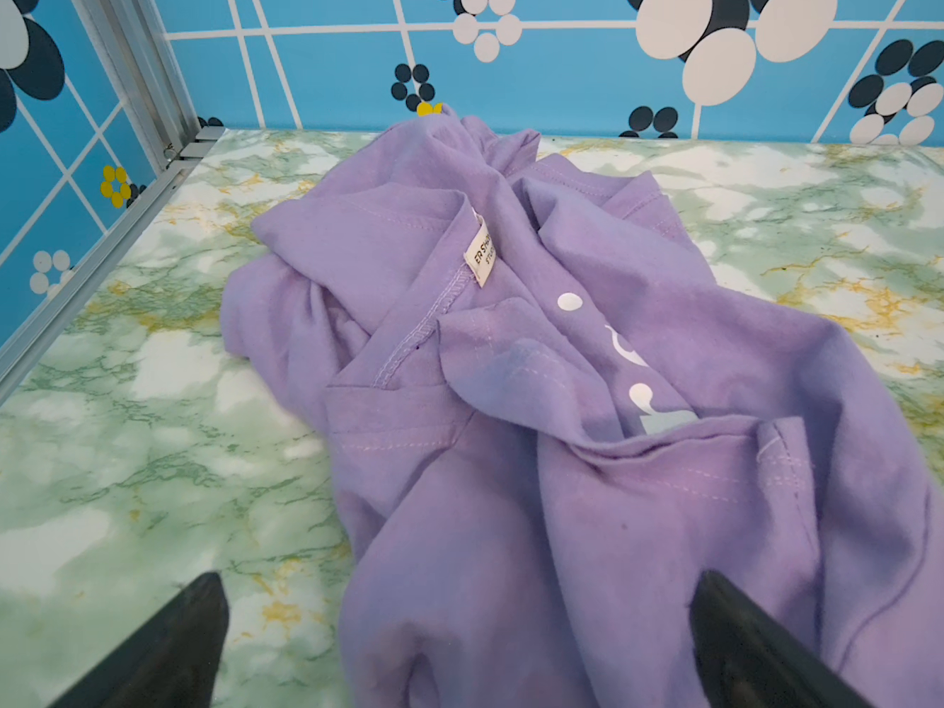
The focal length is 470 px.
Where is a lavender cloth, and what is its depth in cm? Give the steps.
Pixel: (570, 454)
Opposite edges: (342, 652), (877, 379)
Size in the image = sqrt((877 - 342)^2 + (652 - 379)^2) = 601 px
Actual size: about 18.8 cm
Depth = focal length * actual size / size in the image = 470 * 18.8 / 601 = 14.7 cm
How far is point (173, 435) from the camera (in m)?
0.21
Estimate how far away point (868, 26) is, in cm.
37.0
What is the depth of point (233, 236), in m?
0.31
